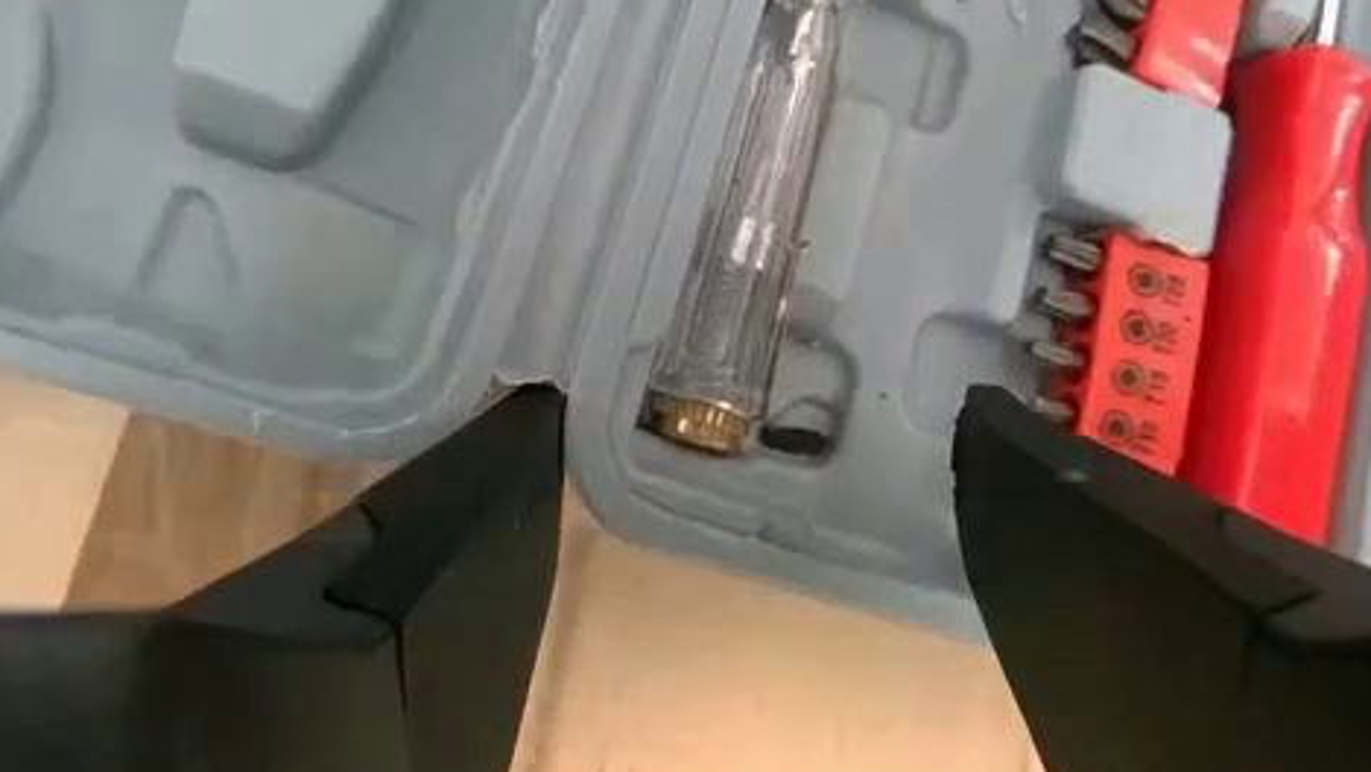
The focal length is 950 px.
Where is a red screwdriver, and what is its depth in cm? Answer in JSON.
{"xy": [1290, 264], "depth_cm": 13.3}
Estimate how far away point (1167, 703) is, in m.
0.07
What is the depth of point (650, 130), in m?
0.11
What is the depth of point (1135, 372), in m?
0.13
